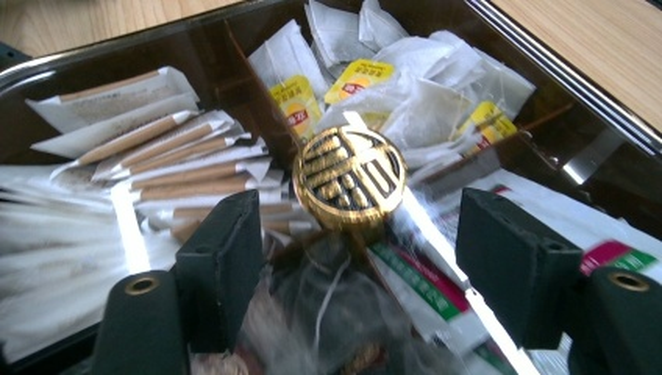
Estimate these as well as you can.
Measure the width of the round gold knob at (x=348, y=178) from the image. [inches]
Close to 1.2 inches.

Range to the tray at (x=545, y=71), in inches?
Roughly 6.4 inches from the viewpoint.

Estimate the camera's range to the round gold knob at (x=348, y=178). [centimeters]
9.6 centimeters.

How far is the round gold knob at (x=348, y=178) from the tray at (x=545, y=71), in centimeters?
The distance is about 13.1 centimeters.

